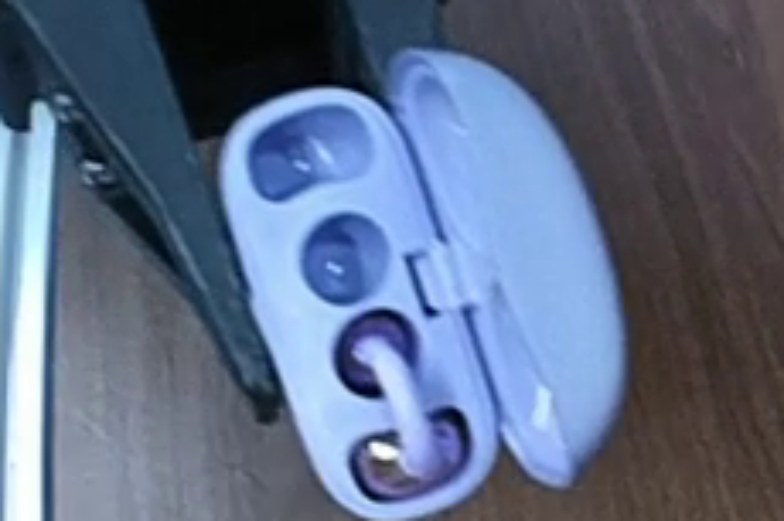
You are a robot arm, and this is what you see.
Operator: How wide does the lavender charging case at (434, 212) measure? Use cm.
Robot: Probably around 4.8cm.
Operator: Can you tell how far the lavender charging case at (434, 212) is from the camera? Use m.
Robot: It's 0.164m away.
